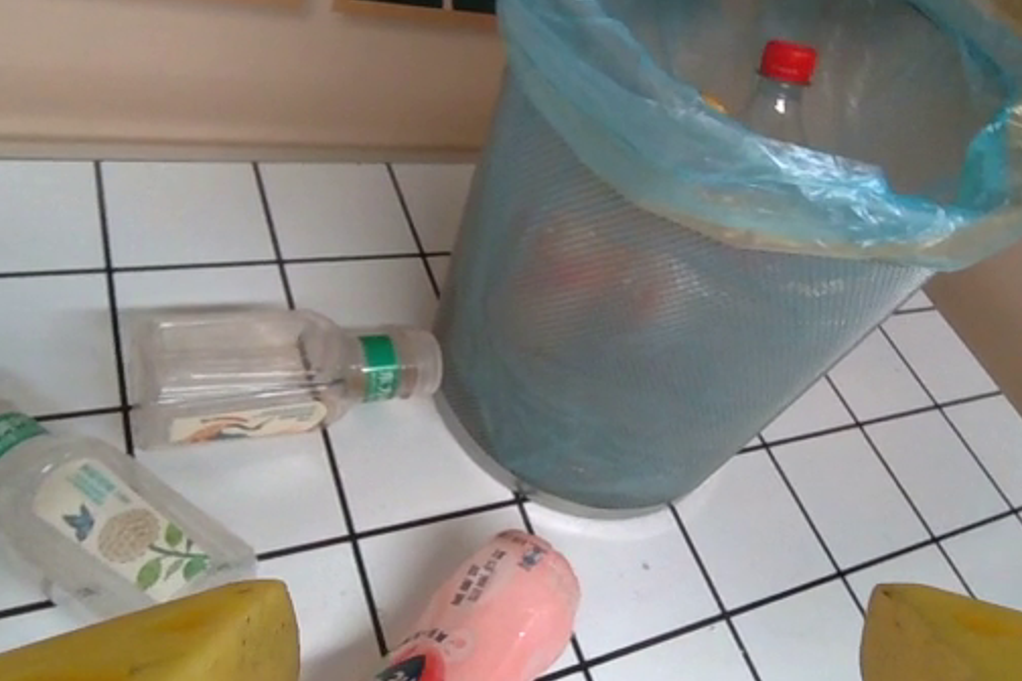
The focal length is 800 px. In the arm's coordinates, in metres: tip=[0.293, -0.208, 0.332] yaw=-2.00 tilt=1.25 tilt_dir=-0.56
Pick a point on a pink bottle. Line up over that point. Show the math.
Pink bottle: at (455, 679)
Where the gripper would land: below the image
Offset right in the image: about 0.048 m
Offset up in the image: about 0.088 m
Image right, in the arm's axes = (cos(yaw), sin(yaw)) = (cos(-2.00), sin(-2.00)) = (-0.416, -0.909)
Image up, in the arm's axes = (-sin(yaw), cos(yaw)) = (0.909, -0.416)
Move = offset right * image right + offset up * image up = 0.048 * (-0.416, -0.909) + 0.088 * (0.909, -0.416) = (0.060, -0.080) m
Goal = tip + move = (0.293, -0.208) + (0.060, -0.080) = (0.353, -0.288) m
Distance to move = sqrt(0.060^2 + (-0.080)^2) = 0.100 m
Already lined up (within 0.02 m)? 0.100 >= 0.02, so no
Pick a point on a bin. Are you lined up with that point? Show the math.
Bin: at (694, 345)
Where the gripper would land: below the image
Offset right in the image: about 0.111 m
Offset up in the image: about 0.199 m
Image right, in the arm's axes = (cos(yaw), sin(yaw)) = (cos(-2.00), sin(-2.00)) = (-0.416, -0.909)
Image up, in the arm's axes = (-sin(yaw), cos(yaw)) = (0.909, -0.416)
Move = offset right * image right + offset up * image up = 0.111 * (-0.416, -0.909) + 0.199 * (0.909, -0.416) = (0.135, -0.184) m
Goal = tip + move = (0.293, -0.208) + (0.135, -0.184) = (0.428, -0.392) m
Distance to move = sqrt(0.135^2 + (-0.184)^2) = 0.228 m
Lined up (within 0.02 m)? 0.228 >= 0.02, so no
